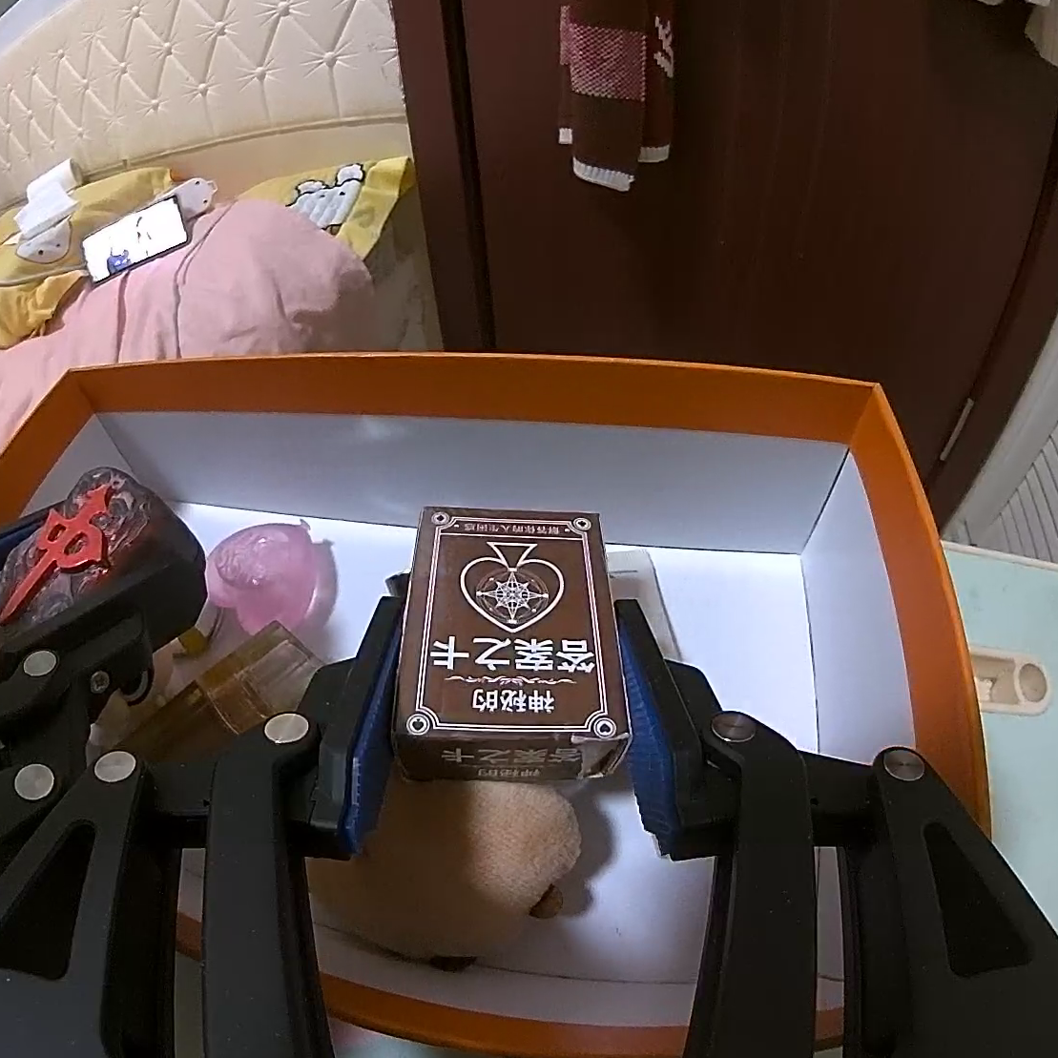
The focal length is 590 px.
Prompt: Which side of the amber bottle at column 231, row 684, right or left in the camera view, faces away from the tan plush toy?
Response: left

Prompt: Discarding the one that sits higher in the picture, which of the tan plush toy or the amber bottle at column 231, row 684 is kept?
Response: the tan plush toy

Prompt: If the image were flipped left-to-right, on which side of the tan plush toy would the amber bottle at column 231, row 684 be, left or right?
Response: right

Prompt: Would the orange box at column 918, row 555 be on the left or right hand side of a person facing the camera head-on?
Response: left

